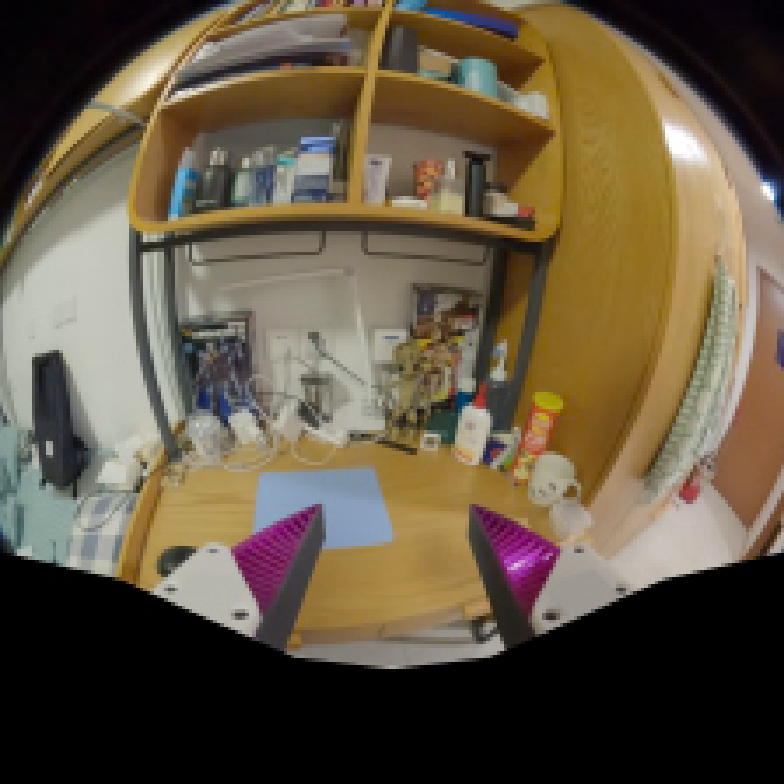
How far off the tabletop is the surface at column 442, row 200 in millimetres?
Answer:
569 millimeters.
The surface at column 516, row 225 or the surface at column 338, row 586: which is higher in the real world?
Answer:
The surface at column 516, row 225.
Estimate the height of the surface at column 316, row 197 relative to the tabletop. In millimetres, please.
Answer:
561 millimeters.
